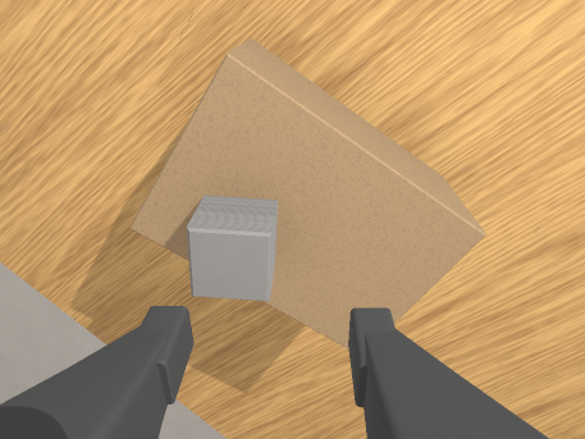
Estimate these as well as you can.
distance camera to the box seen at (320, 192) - 0.184m
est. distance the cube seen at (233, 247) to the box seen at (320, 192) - 0.047m
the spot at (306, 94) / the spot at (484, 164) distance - 0.125m
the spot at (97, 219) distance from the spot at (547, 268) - 0.300m
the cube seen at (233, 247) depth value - 0.161m
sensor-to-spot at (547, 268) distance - 0.283m
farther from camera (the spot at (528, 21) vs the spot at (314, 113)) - the spot at (528, 21)
